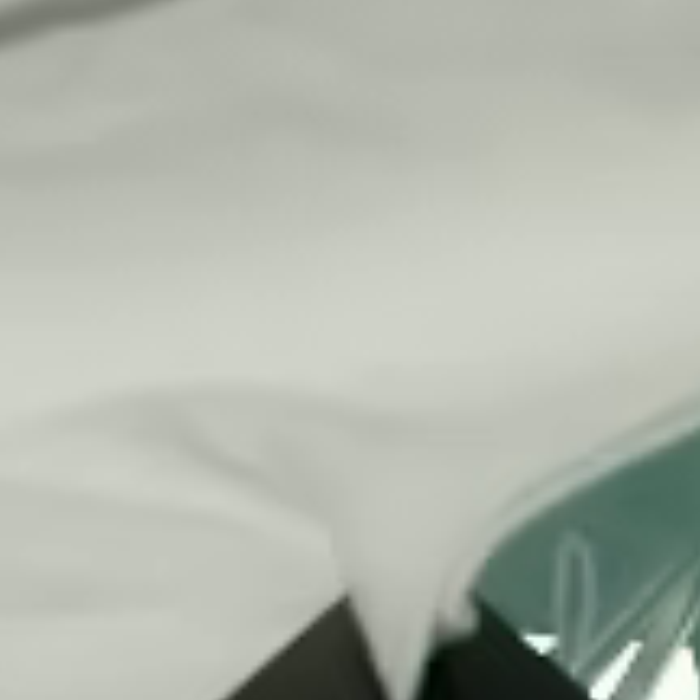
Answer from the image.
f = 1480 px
Query: what depth is the surface at [256, 690] at
I need it in centimetres.
Result: 15.4
Query: How far away from the viewer does the surface at [495, 625] sit? I need it in centimetres.
Result: 17.6
Query: Between the surface at [670, 618] and the surface at [359, 677], which is nearer the lens?
Result: surface at [359, 677]
